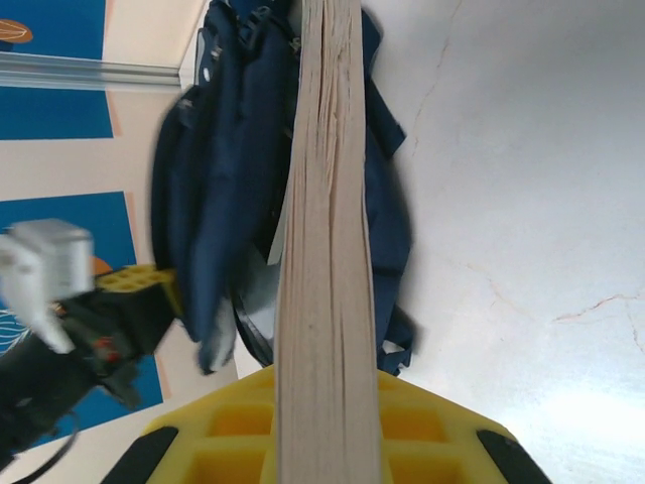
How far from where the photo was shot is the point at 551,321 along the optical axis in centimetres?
22.4

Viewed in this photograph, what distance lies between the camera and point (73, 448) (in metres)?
0.657

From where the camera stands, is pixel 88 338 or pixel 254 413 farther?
pixel 88 338

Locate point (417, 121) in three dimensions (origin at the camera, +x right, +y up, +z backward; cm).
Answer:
(7.0, 8.7, -28.5)

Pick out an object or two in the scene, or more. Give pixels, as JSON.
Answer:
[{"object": "bag", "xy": [227, 151]}, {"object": "book", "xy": [328, 202]}]

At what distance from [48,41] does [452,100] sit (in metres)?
0.720

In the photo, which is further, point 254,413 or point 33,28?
point 33,28

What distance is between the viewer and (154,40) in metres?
0.716

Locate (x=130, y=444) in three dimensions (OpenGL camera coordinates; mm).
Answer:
(-339, -361, -700)

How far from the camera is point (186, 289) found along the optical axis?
306mm

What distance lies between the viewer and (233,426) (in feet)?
0.236

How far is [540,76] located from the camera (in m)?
0.208

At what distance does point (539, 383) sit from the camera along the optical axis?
23.5 cm

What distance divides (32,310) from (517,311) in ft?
0.972

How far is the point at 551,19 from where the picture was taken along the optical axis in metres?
0.200

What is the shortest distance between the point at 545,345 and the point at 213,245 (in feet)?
0.741

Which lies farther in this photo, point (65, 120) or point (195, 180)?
point (65, 120)

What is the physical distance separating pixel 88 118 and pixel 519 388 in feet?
2.727
